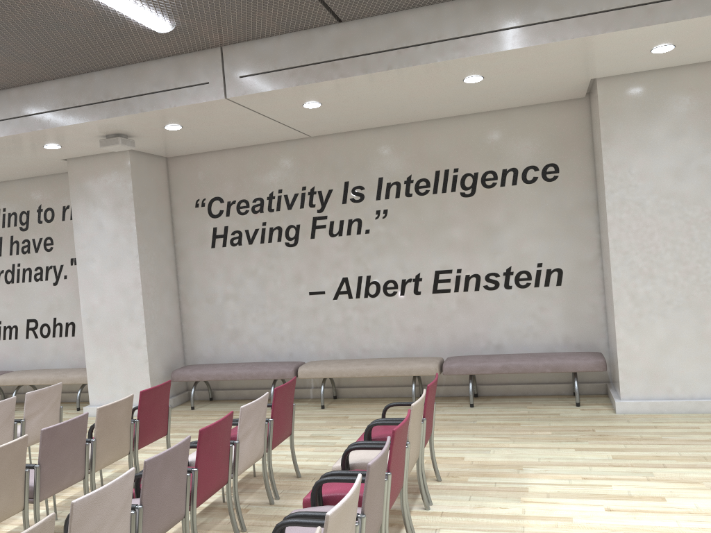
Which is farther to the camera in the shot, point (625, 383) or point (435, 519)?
point (625, 383)

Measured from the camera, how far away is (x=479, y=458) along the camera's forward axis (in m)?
5.46

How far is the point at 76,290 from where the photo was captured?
9.43 m

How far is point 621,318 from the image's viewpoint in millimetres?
6449

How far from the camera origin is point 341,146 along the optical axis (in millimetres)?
8125

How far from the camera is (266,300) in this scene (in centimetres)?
853

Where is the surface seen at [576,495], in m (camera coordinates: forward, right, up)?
(4.50, 1.62, -1.67)

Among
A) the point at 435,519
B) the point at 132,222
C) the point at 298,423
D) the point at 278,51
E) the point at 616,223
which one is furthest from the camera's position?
the point at 132,222

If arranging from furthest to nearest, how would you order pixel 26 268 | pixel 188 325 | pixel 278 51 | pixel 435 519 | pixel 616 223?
pixel 26 268 → pixel 188 325 → pixel 616 223 → pixel 278 51 → pixel 435 519

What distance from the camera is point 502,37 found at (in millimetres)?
5195

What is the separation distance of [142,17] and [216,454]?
11.5 feet

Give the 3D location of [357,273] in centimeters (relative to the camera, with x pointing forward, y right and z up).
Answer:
(813, 3, -9)

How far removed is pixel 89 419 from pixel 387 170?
5.15m

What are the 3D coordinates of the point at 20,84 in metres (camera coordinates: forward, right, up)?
(6.56, -3.57, 1.95)

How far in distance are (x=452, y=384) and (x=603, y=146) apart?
11.1ft

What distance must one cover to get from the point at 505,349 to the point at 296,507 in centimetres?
382

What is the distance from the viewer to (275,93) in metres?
5.91

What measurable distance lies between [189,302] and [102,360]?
138cm

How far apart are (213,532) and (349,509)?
222cm

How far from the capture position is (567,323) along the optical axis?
741 centimetres

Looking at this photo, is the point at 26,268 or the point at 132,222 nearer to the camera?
the point at 132,222

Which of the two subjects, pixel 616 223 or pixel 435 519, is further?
pixel 616 223

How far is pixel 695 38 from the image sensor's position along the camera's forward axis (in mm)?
5294
